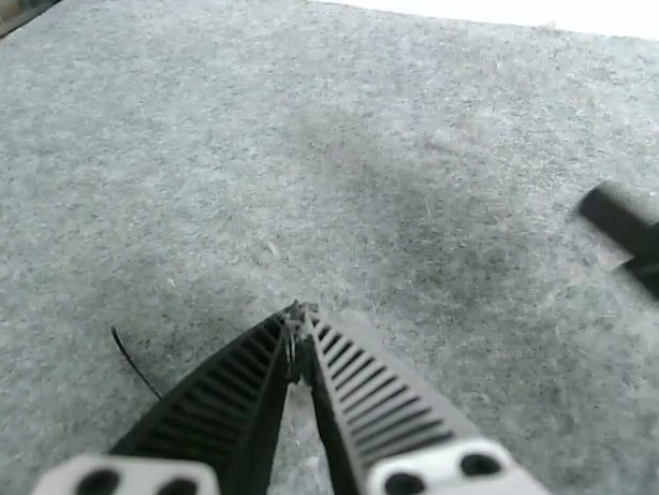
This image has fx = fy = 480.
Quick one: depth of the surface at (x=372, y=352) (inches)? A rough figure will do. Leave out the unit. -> 4
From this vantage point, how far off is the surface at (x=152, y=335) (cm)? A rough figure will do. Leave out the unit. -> 23
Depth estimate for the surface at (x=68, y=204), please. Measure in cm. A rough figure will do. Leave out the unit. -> 29
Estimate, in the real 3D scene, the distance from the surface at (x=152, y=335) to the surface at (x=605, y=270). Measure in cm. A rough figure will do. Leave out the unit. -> 22
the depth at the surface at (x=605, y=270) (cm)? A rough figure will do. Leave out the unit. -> 24
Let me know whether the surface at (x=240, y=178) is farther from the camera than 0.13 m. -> yep
